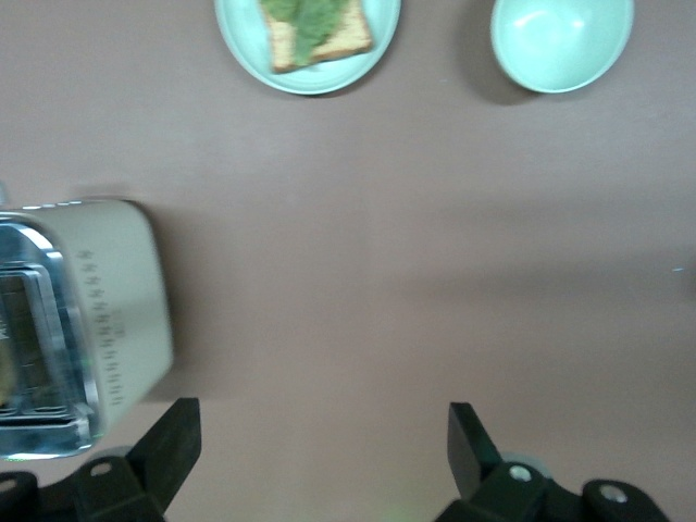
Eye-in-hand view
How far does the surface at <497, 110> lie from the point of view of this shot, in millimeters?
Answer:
493 mm
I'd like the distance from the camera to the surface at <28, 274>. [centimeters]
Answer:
37.7 cm
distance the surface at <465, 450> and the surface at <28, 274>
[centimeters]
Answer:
41.5 cm
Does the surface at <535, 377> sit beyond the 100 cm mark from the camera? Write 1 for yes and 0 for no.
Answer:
0
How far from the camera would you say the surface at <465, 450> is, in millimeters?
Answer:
124 mm
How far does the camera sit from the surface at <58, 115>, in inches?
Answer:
20.4 in
